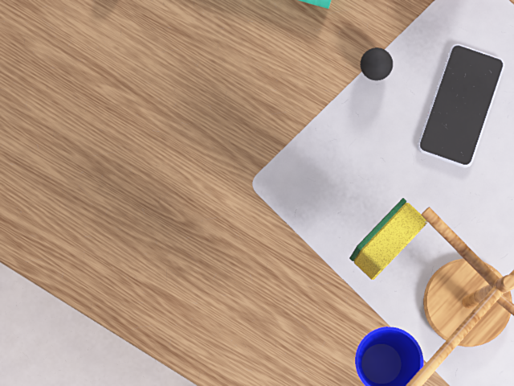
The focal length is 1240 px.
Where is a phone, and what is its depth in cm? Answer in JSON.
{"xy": [461, 105], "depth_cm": 149.0}
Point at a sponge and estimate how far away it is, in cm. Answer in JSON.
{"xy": [388, 239], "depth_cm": 128.7}
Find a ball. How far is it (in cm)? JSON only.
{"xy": [376, 63], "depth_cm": 146.8}
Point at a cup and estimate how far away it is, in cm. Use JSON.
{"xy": [388, 357], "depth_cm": 128.1}
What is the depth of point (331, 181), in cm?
148.4
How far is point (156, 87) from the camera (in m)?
1.50
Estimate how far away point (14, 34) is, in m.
1.52
